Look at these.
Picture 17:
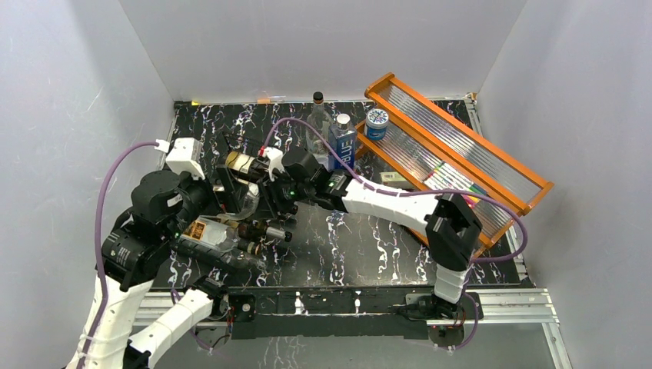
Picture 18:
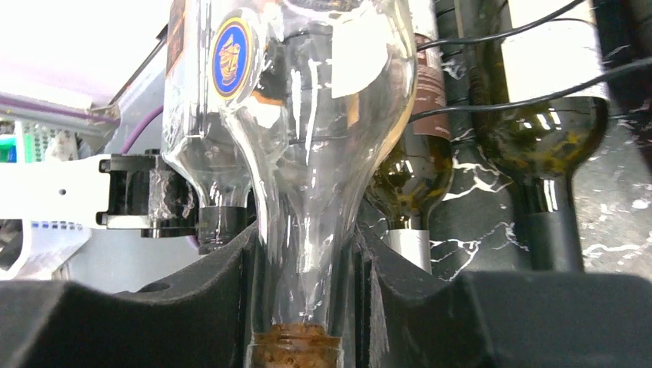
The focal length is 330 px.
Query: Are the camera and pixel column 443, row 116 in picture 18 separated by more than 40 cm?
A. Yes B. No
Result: B. No
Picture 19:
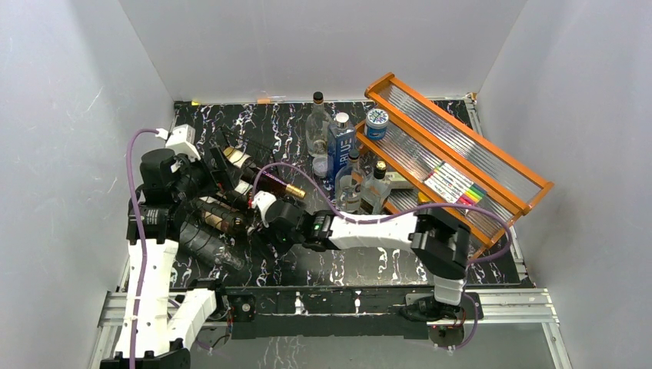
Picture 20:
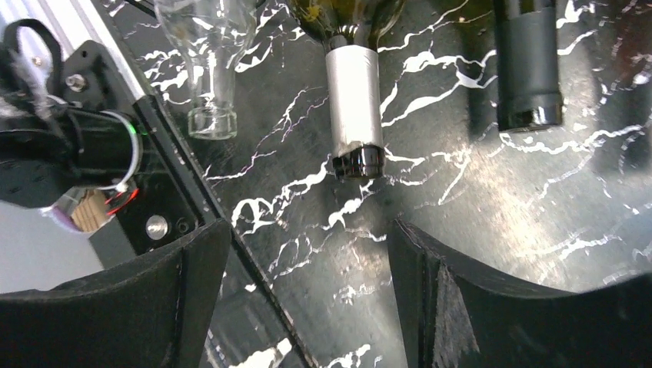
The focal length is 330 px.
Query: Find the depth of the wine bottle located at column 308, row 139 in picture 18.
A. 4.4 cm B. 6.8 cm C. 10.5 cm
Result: C. 10.5 cm
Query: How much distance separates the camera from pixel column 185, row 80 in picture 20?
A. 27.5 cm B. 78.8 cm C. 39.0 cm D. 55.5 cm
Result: A. 27.5 cm
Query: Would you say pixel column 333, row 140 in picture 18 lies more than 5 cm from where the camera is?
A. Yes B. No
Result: A. Yes
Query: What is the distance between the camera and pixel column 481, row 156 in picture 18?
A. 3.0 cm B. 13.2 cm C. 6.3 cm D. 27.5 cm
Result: D. 27.5 cm
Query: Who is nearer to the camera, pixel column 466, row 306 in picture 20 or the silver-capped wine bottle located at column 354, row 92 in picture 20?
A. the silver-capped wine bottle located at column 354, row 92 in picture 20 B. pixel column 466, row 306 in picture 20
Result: B. pixel column 466, row 306 in picture 20
